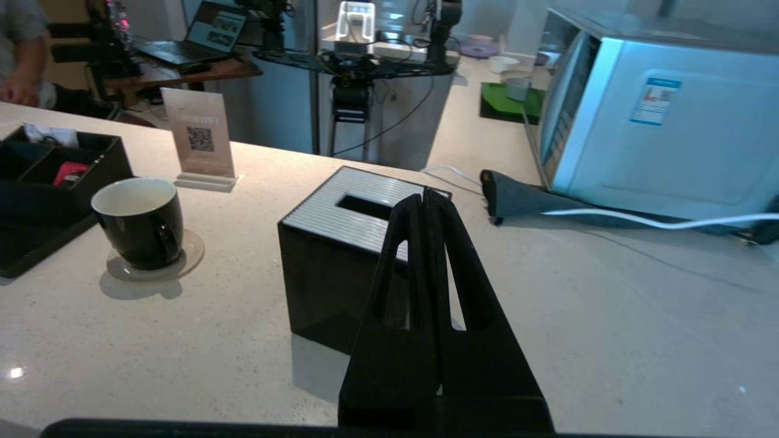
Based on the photo, the length of the black cup is estimated at 4.8 inches.
